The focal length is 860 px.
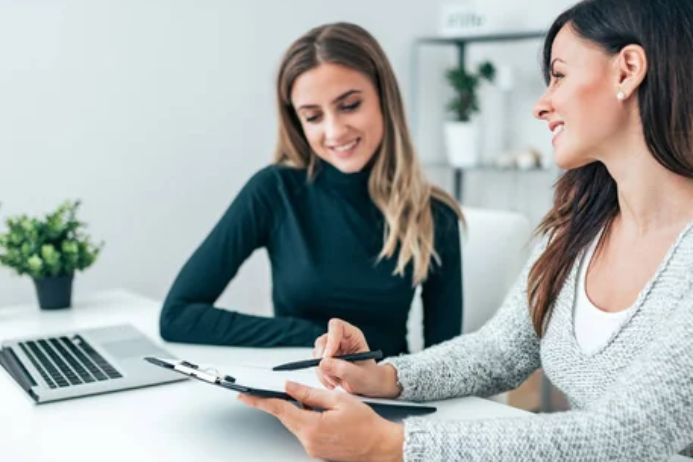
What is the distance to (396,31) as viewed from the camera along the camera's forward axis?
3504 millimetres

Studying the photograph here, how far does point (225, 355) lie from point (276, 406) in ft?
1.77

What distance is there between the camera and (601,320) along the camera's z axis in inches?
44.4

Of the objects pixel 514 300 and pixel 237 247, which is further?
pixel 237 247

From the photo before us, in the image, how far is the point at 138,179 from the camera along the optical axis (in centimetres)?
285

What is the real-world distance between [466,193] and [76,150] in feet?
6.03

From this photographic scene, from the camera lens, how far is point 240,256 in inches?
70.4

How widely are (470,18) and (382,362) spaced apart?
2566 mm

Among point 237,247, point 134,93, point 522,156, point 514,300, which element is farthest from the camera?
point 522,156

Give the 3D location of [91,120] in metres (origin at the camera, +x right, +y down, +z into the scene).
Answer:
(-0.81, -0.35, 2.72)

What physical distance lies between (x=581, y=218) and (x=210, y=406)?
23.8 inches

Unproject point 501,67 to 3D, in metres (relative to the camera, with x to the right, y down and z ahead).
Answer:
(0.65, -0.69, 3.66)

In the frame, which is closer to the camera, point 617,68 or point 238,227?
point 617,68

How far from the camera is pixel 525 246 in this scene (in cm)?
213

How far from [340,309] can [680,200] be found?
2.75ft

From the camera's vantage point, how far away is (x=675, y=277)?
3.35ft

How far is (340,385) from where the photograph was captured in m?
1.18

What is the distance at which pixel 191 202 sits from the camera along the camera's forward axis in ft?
9.80

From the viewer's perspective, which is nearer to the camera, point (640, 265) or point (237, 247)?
point (640, 265)

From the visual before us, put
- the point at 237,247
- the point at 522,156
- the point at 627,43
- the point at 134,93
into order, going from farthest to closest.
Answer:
the point at 522,156, the point at 134,93, the point at 237,247, the point at 627,43

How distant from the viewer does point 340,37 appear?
1811 millimetres

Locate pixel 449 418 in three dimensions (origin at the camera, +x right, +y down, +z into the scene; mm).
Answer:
(137, 251, 1143)

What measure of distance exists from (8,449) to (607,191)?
0.89 m
